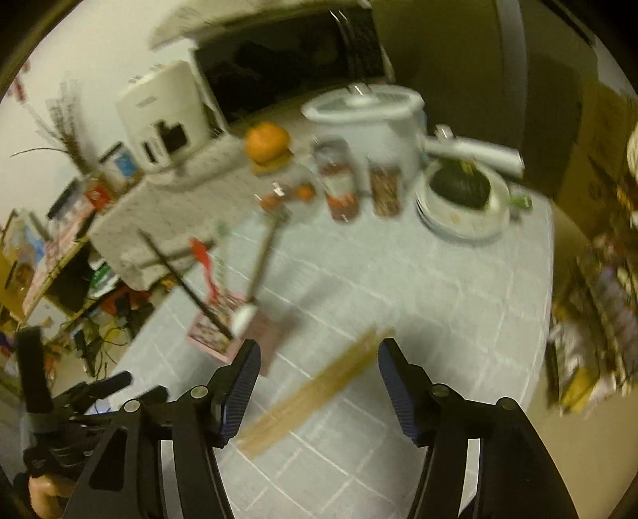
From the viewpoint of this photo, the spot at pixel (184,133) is 21.6 inches away.
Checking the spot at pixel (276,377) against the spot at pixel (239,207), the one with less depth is the spot at pixel (276,377).
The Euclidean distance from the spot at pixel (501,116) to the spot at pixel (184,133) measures 36.8 inches.
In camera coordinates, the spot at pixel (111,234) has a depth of 25.2 inches.
